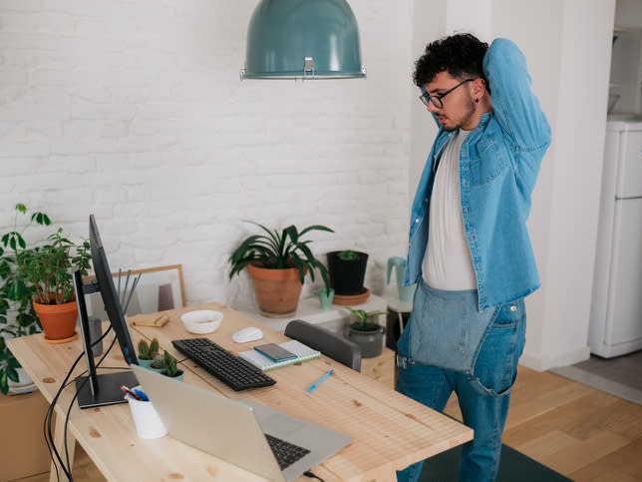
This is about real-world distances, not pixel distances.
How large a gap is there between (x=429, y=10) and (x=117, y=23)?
5.77ft

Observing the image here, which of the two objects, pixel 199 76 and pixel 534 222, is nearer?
pixel 199 76

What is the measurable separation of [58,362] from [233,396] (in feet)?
2.14

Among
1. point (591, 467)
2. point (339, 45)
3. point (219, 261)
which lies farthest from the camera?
point (219, 261)

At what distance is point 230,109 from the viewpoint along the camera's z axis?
3278 millimetres

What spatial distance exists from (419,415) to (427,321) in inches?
16.3

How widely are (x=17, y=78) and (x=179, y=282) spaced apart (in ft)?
3.86

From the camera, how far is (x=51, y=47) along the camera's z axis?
2785 mm

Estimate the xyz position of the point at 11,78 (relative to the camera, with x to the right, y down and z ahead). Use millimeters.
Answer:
(-1302, -683, 2726)

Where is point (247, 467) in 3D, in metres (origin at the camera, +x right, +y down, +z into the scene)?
(-0.15, 0.47, 1.37)

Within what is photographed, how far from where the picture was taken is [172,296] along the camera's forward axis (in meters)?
3.22

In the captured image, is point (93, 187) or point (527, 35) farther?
point (527, 35)

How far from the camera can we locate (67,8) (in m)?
2.80

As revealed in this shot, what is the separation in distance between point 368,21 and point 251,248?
1.43 metres

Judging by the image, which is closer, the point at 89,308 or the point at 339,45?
the point at 339,45

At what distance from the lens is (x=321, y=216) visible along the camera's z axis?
3.69 metres

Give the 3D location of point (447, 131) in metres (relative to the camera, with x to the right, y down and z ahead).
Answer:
(0.41, -0.35, 2.10)

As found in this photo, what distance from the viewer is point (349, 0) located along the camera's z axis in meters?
3.57

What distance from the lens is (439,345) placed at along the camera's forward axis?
199cm

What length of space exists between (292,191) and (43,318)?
1643 mm

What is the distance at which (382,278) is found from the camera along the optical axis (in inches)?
158

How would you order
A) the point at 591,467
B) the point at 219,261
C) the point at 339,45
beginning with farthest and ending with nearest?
the point at 219,261 → the point at 591,467 → the point at 339,45

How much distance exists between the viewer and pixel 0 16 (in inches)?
105
